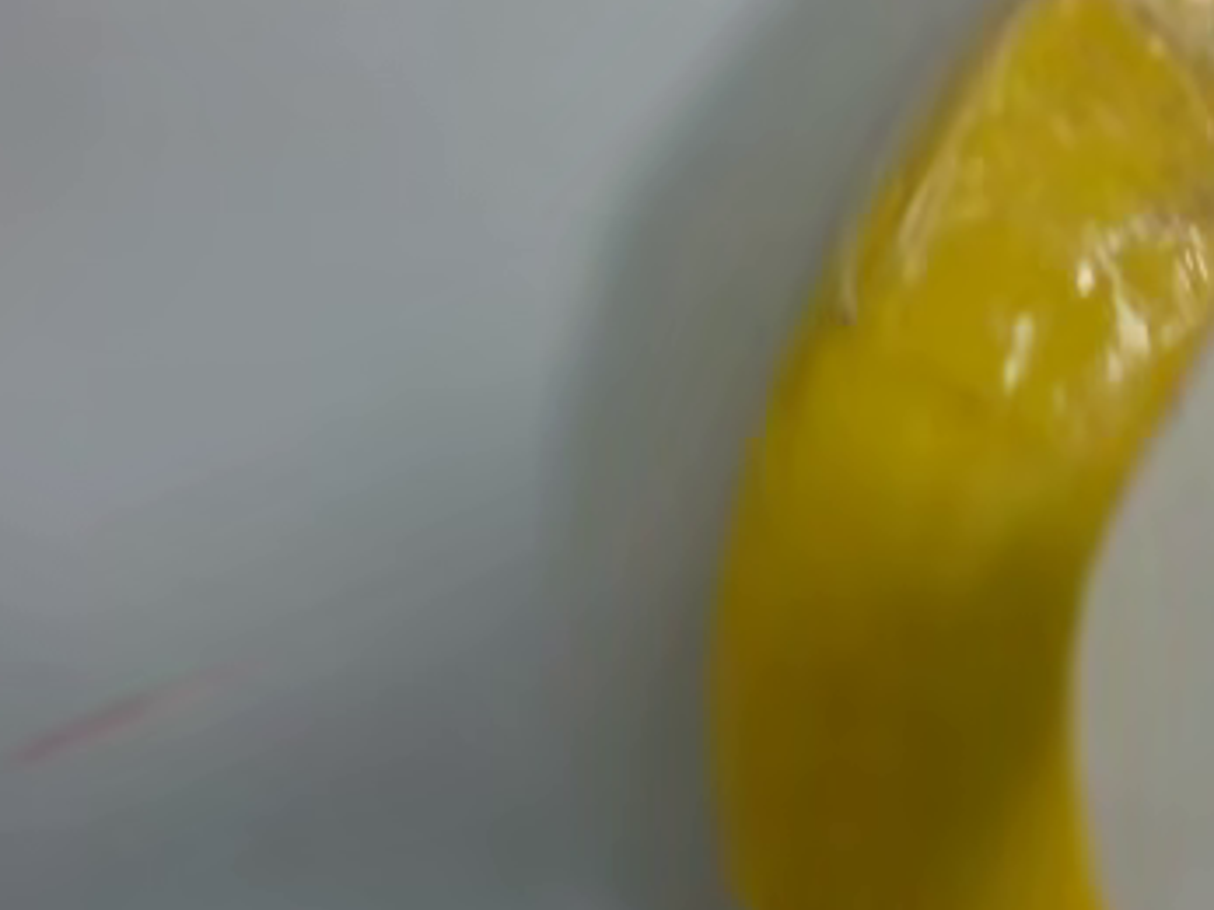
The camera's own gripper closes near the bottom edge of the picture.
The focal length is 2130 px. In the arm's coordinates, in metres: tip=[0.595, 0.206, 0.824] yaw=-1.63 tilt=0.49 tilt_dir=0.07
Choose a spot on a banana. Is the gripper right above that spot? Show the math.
Banana: at (1037, 561)
Where the gripper would land: (861, 775)
Gap right in the picture ≈ 0.015 m
Gap up in the picture ≈ 0.017 m
Picture right, in the arm's axes = (cos(yaw), sin(yaw)) = (cos(-1.63), sin(-1.63)) = (-0.059, -0.998)
Picture up, in the arm's axes = (-sin(yaw), cos(yaw)) = (0.998, -0.059)
Move = gap right × picture right + gap up × picture up = 0.015 × (-0.059, -0.998) + 0.017 × (0.998, -0.059) = (0.016, -0.016) m
Goal = tip + move = (0.595, 0.206) + (0.016, -0.016) = (0.611, 0.190) m
Length of the move = √(0.016² + (-0.016)²) = 0.023 m
Lined up (within 0.02 m)? 0.023 ≥ 0.02, so no
